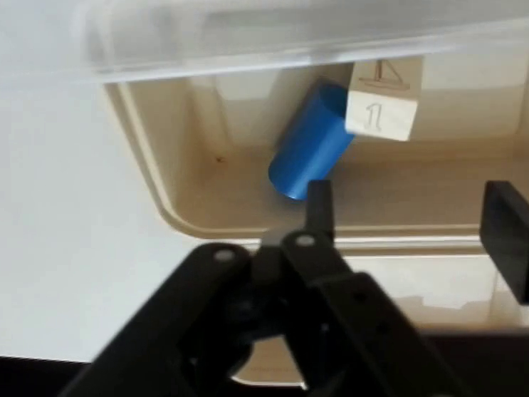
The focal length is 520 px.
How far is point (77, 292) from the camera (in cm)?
42.1
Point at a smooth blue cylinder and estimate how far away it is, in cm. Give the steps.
Pixel: (315, 142)
Edge pixels: (290, 127), (339, 157)
Span in pixels = √((339 − 290)² + (157 − 127)²) = 57 px
Actual span ≈ 3.2 cm
Distance = focal length × actual span ÷ span in pixels = 520 × 3.2 ÷ 57 = 29.2 cm
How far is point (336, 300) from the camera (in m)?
0.094
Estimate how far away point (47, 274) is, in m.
0.408
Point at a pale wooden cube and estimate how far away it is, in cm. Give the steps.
Pixel: (384, 86)
Edge pixels: (349, 89), (418, 100)
Span in pixels = √((418 − 349)² + (100 − 89)²) = 70 px
Actual span ≈ 3.5 cm
Distance = focal length × actual span ÷ span in pixels = 520 × 3.5 ÷ 70 = 26.0 cm
